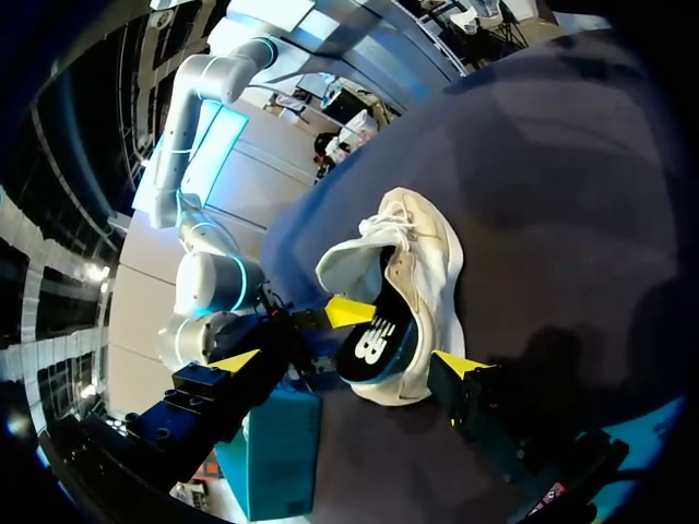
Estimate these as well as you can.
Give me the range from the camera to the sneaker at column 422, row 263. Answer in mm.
Looks like 224 millimetres.
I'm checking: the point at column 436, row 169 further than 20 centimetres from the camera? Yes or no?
Yes.
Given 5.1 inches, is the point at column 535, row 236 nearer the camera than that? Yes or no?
No.
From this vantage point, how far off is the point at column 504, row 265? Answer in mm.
About 218 millimetres.
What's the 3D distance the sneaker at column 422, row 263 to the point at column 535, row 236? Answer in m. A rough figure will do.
About 0.14 metres, straight-line.
